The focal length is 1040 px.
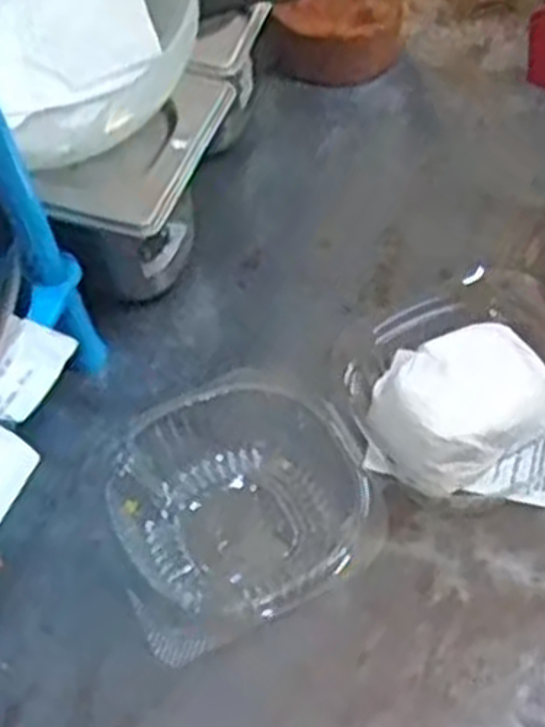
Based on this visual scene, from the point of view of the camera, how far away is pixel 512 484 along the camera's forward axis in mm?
509

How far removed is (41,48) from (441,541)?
0.308 meters

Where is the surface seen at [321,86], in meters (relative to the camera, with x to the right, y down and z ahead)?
(0.033, -0.172, 0.688)

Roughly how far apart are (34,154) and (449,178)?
0.801ft

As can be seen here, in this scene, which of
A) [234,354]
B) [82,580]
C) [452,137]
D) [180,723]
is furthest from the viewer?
[452,137]

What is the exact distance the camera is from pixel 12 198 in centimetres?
48.6

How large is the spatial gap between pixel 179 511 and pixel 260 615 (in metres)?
0.067

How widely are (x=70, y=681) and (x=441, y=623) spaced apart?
17.4 cm

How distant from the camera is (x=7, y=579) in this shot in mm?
510

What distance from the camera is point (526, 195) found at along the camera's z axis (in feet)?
1.986

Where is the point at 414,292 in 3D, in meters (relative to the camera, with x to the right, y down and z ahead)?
(0.079, -0.038, 0.578)

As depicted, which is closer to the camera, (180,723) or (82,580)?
(180,723)

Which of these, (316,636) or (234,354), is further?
(234,354)

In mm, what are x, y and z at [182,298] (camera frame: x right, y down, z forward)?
(-48, -34, 594)

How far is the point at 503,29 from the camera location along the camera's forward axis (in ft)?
2.279

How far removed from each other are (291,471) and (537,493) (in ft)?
0.409

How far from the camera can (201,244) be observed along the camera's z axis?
616 mm

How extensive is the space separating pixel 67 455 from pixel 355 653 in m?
0.183

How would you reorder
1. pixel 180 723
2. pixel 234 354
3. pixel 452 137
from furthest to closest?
pixel 452 137 → pixel 234 354 → pixel 180 723

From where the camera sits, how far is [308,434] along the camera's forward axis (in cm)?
52.8

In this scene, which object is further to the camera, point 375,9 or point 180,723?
point 375,9

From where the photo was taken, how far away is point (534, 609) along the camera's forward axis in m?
0.469

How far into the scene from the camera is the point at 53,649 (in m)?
0.488
